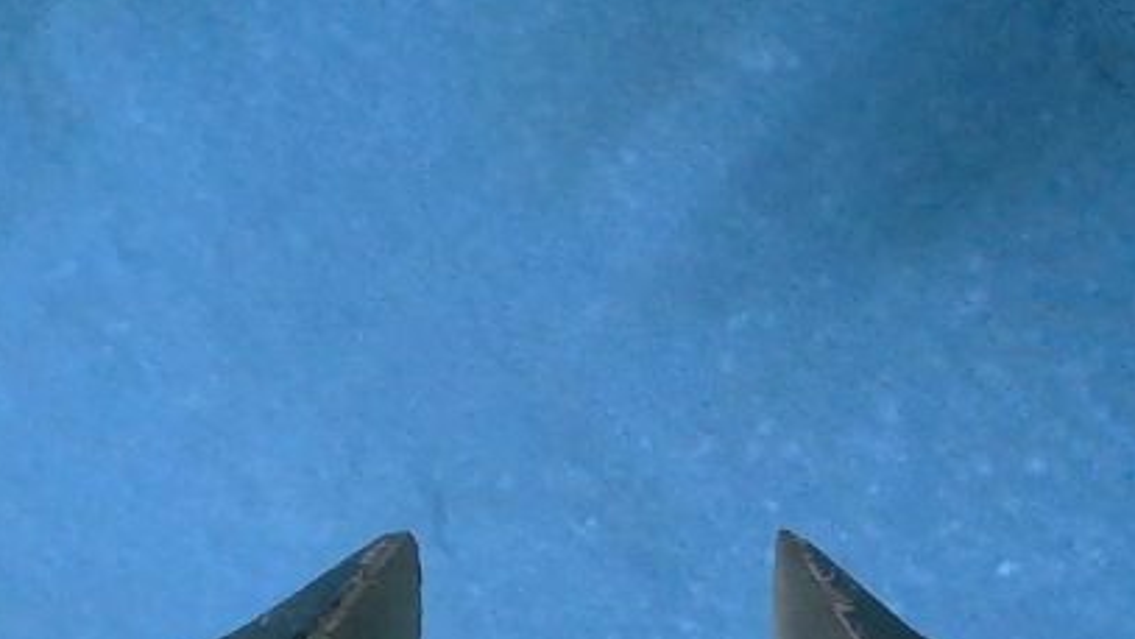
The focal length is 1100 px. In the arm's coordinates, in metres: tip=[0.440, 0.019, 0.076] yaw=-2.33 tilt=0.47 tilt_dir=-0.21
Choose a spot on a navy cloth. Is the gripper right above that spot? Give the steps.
Navy cloth: pixel (592, 177)
Where the gripper would land: (690, 381)
Error right in the picture ≈ -0.017 m
Error up in the picture ≈ 0.037 m
Picture right, in the arm's axes = (cos(yaw), sin(yaw)) = (cos(-2.33), sin(-2.33)) = (-0.688, -0.725)
Picture up, in the arm's axes = (-sin(yaw), cos(yaw)) = (0.725, -0.688)
Move = error right × picture right + error up × picture up = -0.017 × (-0.688, -0.725) + 0.037 × (0.725, -0.688) = (0.039, -0.013) m
New position = tip + move = (0.440, 0.019) + (0.039, -0.013) = (0.479, 0.006) m
Length of the move = √(0.039² + (-0.013)²) = 0.041 m
Lined up (within 0.02 m)? 0.041 ≥ 0.02, so no
